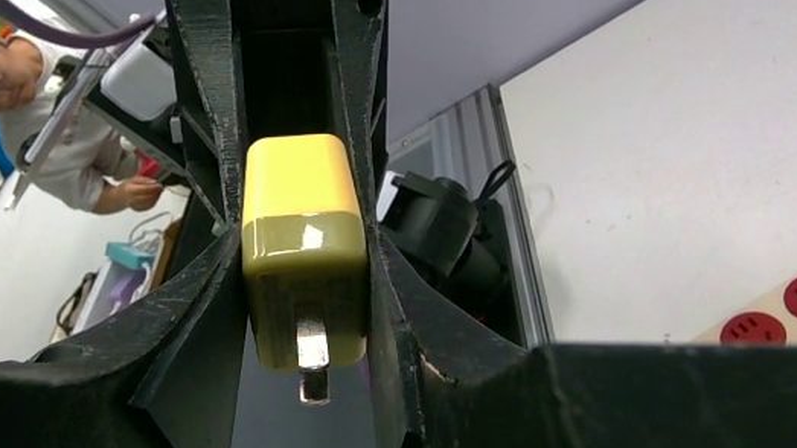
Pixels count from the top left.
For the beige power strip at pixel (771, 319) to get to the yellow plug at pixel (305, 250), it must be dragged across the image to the left.
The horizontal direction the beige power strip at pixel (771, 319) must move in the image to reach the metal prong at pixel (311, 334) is left.
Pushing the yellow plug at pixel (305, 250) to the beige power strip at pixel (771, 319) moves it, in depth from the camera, farther
